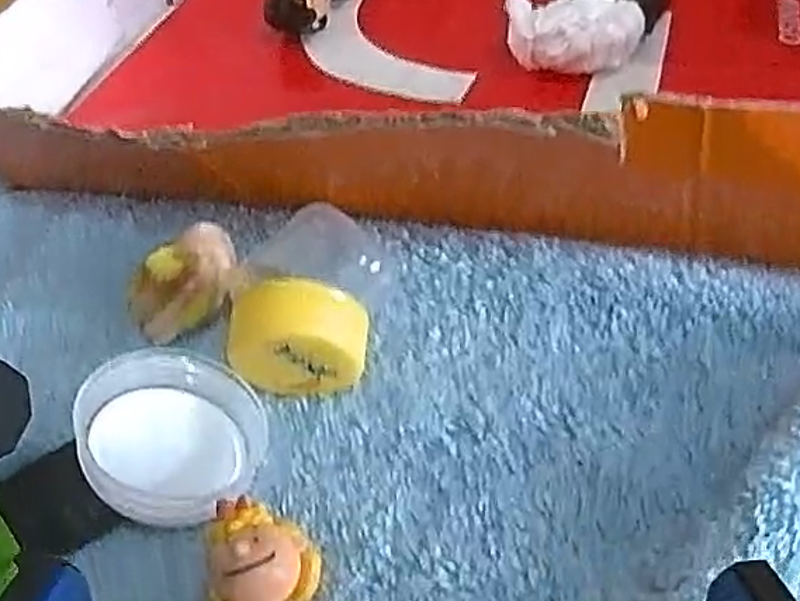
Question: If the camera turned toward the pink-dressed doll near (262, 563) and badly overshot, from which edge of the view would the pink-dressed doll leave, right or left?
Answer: Right

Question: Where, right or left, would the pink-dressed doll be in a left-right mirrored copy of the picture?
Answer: Right

